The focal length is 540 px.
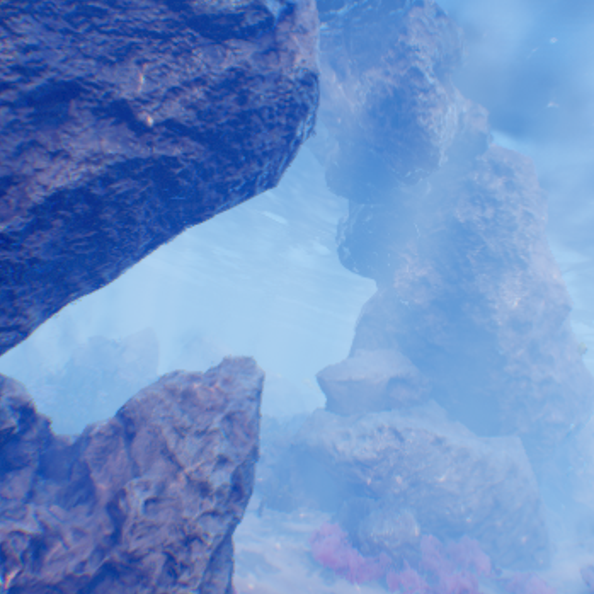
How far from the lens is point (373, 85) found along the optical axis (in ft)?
39.6

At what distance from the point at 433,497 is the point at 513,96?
38.0 ft

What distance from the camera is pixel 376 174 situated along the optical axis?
52.3 feet

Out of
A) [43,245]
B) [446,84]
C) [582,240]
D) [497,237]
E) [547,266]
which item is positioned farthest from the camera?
[582,240]

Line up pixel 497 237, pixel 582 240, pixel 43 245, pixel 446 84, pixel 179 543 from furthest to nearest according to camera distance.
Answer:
pixel 582 240, pixel 497 237, pixel 446 84, pixel 179 543, pixel 43 245

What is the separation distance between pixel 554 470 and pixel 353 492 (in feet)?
41.7

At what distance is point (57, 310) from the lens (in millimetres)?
7130

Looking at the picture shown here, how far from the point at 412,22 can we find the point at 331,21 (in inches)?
86.5

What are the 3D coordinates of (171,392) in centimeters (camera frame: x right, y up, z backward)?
(-158, -122, -778)

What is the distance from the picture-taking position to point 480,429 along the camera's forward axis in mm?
18768

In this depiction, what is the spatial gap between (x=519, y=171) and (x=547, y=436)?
10056 mm

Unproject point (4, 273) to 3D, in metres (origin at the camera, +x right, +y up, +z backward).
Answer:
(-2.87, 0.28, -6.10)

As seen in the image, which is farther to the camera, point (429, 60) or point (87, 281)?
point (429, 60)

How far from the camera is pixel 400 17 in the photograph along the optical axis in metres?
12.2

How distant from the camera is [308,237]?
35.2m

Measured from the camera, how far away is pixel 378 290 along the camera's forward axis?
65.2 ft

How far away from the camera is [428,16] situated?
11809 mm

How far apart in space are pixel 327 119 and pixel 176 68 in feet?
28.1

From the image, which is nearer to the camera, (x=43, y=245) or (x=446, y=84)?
(x=43, y=245)

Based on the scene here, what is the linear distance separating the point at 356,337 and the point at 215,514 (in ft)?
44.8

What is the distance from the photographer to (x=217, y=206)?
7923mm

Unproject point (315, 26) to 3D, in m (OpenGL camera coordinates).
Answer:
(0.29, 3.88, -7.52)

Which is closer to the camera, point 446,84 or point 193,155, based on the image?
point 193,155
